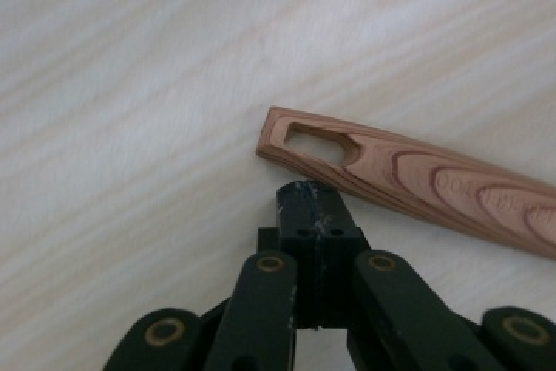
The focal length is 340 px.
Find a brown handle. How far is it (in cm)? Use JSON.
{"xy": [406, 173], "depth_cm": 10.4}
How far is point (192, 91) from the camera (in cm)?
10.3
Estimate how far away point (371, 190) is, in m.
0.106
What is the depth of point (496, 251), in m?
0.116
